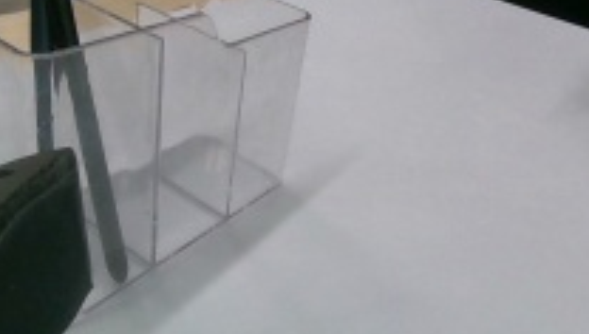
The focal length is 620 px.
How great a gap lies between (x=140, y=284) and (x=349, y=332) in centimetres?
7.9

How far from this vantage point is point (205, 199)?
0.804 ft

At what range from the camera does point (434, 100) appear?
0.39 m

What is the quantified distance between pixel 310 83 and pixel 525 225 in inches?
6.33

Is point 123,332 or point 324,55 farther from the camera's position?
point 324,55

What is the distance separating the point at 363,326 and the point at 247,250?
0.187ft

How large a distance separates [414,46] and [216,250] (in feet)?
0.91

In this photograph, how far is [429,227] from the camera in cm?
28.4

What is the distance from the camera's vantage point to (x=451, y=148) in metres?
0.35

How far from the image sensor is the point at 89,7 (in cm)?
19.6

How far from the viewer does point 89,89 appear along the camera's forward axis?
16.9cm

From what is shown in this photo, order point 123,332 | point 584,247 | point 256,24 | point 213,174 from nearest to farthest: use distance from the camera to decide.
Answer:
point 123,332
point 213,174
point 256,24
point 584,247

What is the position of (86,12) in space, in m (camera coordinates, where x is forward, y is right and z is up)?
(0.197, -0.067, 0.050)

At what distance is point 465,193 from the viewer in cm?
31.1

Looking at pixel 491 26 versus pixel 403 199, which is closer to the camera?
pixel 403 199

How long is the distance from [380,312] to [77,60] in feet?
0.47

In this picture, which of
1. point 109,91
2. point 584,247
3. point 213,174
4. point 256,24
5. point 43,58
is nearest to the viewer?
point 43,58

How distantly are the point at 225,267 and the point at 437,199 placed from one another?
0.12 m

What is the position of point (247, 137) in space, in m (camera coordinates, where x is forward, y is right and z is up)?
(0.250, -0.019, 0.012)

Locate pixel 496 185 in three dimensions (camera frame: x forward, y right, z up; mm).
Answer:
(323, 108, -10)

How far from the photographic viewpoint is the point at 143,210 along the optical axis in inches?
8.47

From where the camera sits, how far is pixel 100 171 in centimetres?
18.9

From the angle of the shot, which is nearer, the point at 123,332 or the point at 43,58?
the point at 43,58
